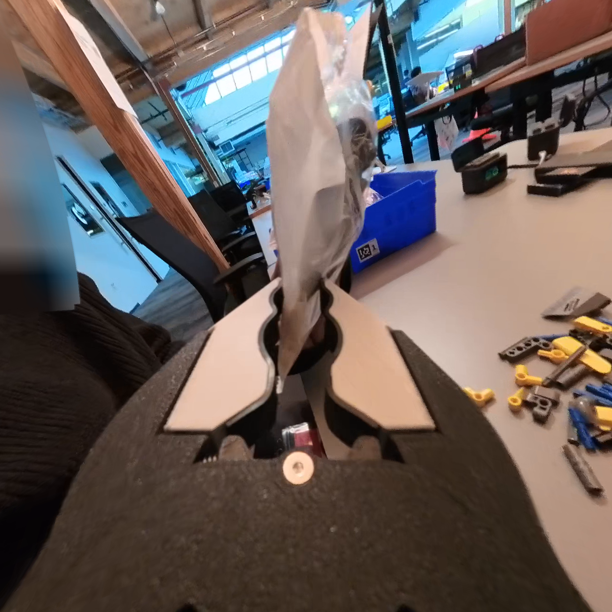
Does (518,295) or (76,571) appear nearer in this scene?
(76,571)

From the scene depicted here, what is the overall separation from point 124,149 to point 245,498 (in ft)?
6.44

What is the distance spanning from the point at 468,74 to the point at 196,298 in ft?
17.84

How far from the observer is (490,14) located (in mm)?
4442

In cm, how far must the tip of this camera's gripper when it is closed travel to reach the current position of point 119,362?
28.6

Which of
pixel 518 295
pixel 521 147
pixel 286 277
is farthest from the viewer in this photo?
pixel 521 147

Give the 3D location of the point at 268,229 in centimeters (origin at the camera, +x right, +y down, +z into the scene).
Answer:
(-18.3, -37.0, 124.4)

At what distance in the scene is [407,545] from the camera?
0.139 ft

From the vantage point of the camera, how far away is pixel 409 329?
30.4 cm

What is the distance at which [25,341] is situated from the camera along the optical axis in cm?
23.9

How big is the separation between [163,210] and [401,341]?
189.7cm

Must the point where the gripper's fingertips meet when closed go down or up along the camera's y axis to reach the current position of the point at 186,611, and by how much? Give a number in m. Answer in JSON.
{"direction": "down", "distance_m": 0.059}

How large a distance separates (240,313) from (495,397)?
0.712 ft

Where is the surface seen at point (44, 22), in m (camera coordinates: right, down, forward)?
(-1.214, -1.314, 1.190)

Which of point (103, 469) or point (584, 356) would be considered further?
point (584, 356)

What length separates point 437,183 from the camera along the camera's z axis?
687 mm

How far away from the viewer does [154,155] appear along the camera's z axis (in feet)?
5.04

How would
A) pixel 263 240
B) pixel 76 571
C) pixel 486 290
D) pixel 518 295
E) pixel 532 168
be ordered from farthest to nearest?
pixel 263 240
pixel 532 168
pixel 486 290
pixel 518 295
pixel 76 571

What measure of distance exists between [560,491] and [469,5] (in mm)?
7492

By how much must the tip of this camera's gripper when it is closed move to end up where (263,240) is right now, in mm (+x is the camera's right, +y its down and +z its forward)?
(-178, -262, 932)

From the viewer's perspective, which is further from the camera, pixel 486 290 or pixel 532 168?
pixel 532 168

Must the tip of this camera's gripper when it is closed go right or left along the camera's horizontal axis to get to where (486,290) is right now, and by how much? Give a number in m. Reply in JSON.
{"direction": "right", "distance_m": 0.213}

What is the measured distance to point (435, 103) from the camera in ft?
7.09

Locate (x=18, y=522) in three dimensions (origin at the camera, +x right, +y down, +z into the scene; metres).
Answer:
(-0.179, 0.135, 0.160)

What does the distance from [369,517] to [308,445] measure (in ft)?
0.72

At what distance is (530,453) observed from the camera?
6.68 inches

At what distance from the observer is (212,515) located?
0.04m
